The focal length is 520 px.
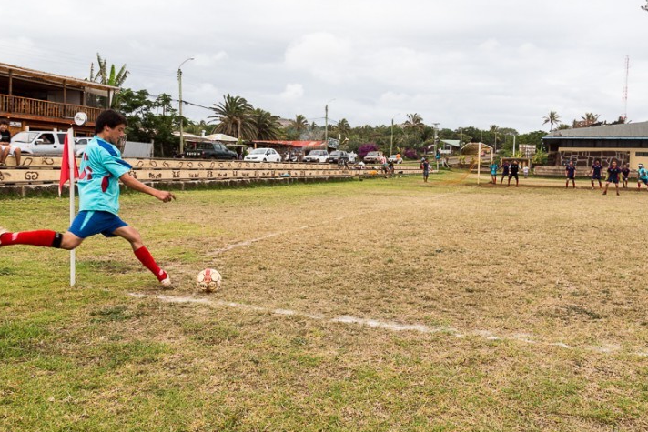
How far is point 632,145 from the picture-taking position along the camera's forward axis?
179 feet

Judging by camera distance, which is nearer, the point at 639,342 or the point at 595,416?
the point at 595,416

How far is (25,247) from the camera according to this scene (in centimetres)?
809

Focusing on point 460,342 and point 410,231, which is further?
point 410,231

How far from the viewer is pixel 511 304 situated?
5670mm

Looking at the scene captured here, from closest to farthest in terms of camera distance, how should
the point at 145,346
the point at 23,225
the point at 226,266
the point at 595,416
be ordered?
the point at 595,416, the point at 145,346, the point at 226,266, the point at 23,225

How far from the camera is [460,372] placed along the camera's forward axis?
3.73 m

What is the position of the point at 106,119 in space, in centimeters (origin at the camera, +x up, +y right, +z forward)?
(98, -222, 532)

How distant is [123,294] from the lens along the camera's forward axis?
565 cm

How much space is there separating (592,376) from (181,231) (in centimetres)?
842

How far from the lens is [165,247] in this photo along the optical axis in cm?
870

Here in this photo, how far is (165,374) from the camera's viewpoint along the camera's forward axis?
11.7ft

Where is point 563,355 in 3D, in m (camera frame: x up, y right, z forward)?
(-1.10, 1.89, 4.11)

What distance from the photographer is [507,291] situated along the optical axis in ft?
20.5

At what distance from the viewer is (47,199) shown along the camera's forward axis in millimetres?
15769

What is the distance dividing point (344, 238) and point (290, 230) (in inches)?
58.9

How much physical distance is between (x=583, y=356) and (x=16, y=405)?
3994mm

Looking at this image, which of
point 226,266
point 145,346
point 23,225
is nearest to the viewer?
point 145,346

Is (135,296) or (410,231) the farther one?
(410,231)

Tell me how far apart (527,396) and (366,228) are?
8.46m

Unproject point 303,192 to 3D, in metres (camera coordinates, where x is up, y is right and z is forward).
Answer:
(1.07, -0.94, 23.78)

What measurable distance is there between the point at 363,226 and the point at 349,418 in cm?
926

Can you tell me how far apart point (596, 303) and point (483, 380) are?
9.36ft
